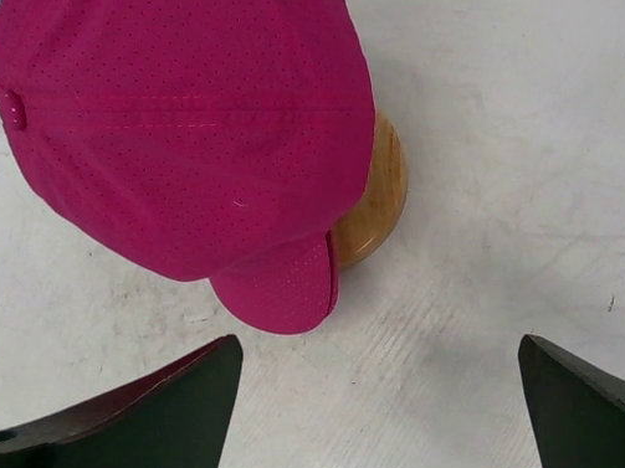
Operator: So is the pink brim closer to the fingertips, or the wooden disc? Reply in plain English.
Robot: If you compare the pink brim and the wooden disc, the one nearest the gripper jaws is the pink brim.
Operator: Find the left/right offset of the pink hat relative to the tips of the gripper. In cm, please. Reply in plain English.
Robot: Relative to the jaws, the side-to-side position of the pink hat is 7 centimeters to the left.
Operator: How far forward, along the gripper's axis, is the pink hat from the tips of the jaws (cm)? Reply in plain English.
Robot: To be level with the pink hat, the gripper must still advance 8 centimeters.
